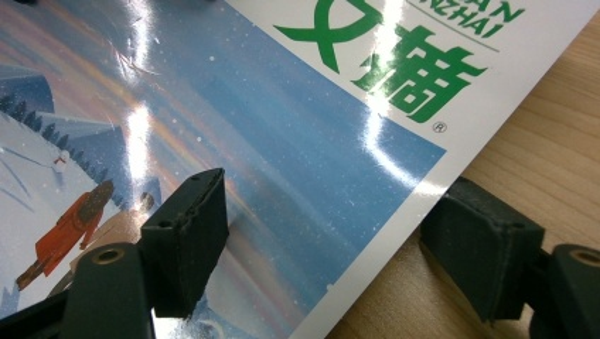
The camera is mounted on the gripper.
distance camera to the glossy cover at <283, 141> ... 4.0 inches
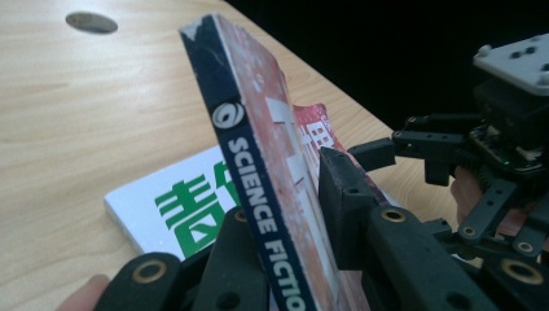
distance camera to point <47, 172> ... 7.1 inches
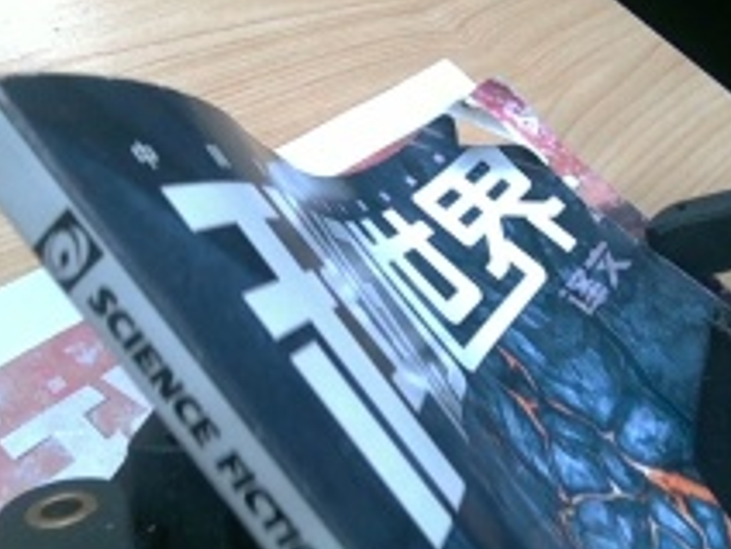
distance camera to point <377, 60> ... 11.3 inches
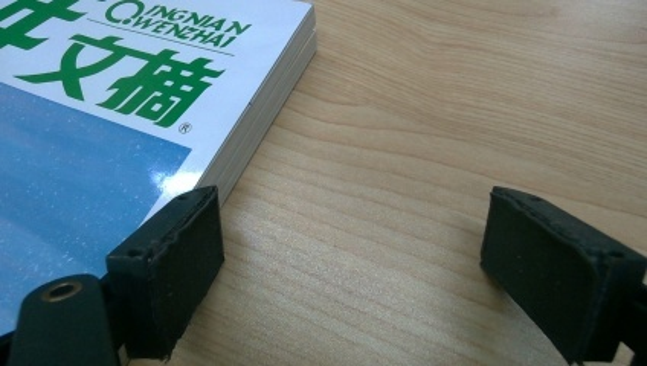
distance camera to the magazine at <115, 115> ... 4.2 inches
